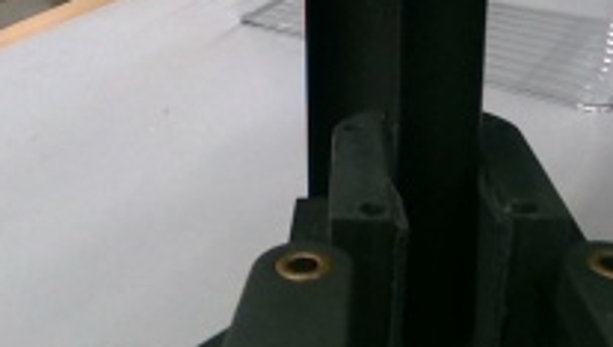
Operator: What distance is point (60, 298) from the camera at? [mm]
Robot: It's 249 millimetres away.
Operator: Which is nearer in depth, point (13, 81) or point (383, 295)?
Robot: Point (383, 295), it seems.
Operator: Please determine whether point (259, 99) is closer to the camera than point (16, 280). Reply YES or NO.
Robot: NO.
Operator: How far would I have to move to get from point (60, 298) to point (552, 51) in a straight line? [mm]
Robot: Around 238 millimetres, point to point.
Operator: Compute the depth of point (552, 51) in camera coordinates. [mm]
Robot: Approximately 298 millimetres.
